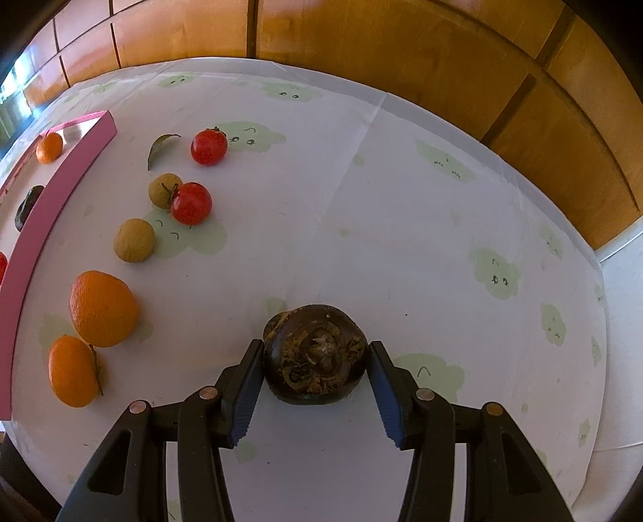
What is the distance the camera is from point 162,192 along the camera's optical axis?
0.126 m

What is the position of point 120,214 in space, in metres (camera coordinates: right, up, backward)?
(-0.142, 0.048, -0.133)

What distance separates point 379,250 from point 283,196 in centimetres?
7.3

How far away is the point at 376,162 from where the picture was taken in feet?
0.607

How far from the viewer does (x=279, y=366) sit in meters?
0.099

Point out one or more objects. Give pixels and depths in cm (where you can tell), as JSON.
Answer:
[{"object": "green leaf", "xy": [160, 146], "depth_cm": 16.0}, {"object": "box", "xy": [48, 209]}]

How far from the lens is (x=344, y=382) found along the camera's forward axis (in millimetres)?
102

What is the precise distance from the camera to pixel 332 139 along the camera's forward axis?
0.188 m

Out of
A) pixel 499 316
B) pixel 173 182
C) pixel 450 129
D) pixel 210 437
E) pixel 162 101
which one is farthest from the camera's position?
pixel 450 129

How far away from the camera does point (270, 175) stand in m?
0.163

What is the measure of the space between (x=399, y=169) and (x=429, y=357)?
0.151m

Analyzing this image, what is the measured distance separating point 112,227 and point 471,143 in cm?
39.0

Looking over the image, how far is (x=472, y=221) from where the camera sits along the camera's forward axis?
18.2 cm

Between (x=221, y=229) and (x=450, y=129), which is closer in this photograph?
(x=221, y=229)

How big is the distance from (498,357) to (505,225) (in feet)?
0.454

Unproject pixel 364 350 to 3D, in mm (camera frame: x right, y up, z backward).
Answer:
(22, -32, -109)

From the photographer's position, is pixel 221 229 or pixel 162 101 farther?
pixel 162 101

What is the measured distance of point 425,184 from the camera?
7.36 inches
